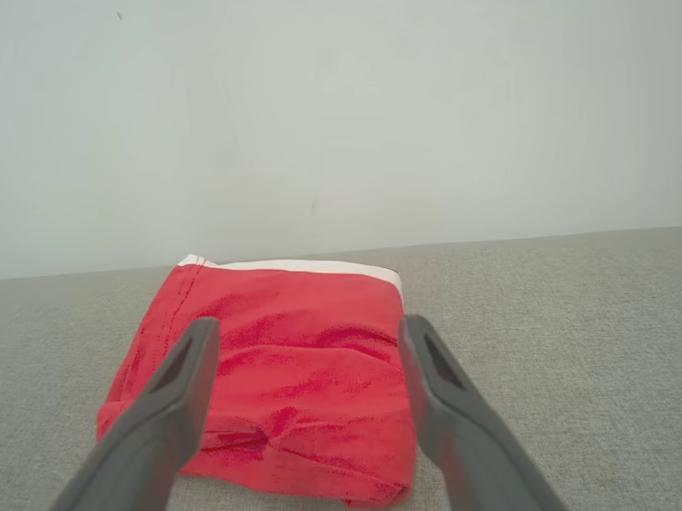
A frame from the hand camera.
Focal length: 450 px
viewer distance to the spot at pixel (204, 5):
21.5 inches.
far object the spot at pixel (173, 29) vs the spot at pixel (375, 294):
The spot at pixel (173, 29).
camera depth of the spot at pixel (170, 71):
22.6 inches.
the spot at pixel (475, 177) z distance from camera:
23.1 inches.
the spot at pixel (41, 390) camera distance:
11.4 inches.
